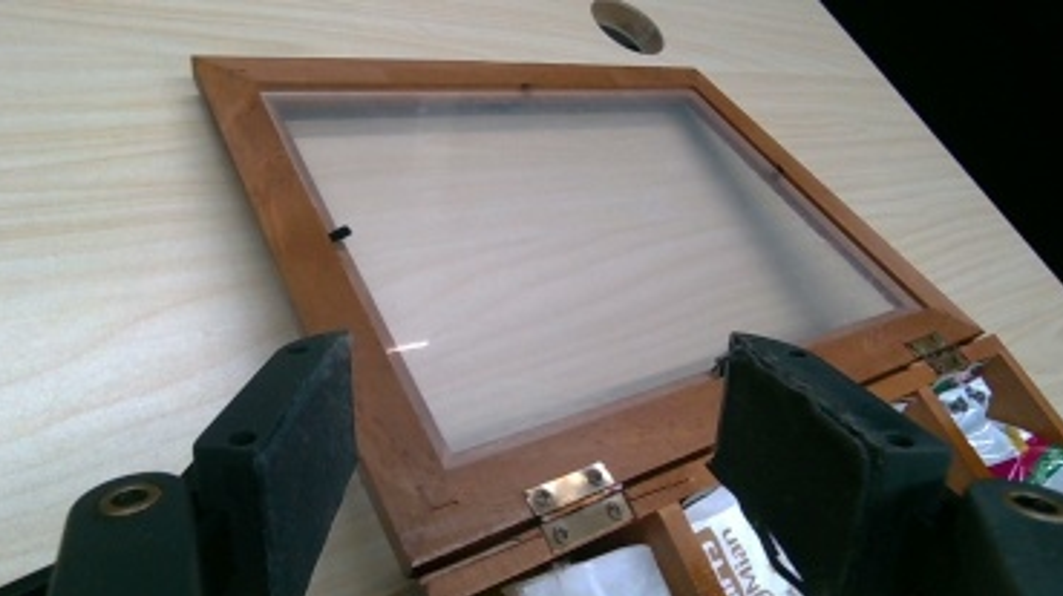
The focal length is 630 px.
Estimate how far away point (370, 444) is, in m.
0.14
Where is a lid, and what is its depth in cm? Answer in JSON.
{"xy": [540, 223], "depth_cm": 26.2}
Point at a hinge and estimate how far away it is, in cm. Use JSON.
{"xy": [577, 502], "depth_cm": 14.7}
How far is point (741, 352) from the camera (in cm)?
9.5
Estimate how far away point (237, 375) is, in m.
0.18
